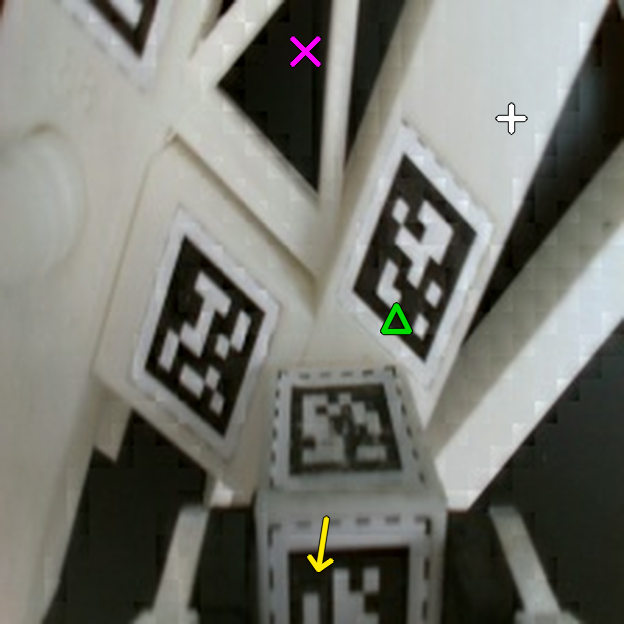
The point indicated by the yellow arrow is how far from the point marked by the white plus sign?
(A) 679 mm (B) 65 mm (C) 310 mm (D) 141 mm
B
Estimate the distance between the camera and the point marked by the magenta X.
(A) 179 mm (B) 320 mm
A
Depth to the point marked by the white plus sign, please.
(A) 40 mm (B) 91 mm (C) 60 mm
B
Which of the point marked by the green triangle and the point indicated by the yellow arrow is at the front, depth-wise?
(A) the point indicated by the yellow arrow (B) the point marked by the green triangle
A
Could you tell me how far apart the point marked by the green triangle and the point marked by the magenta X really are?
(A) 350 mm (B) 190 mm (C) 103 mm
C
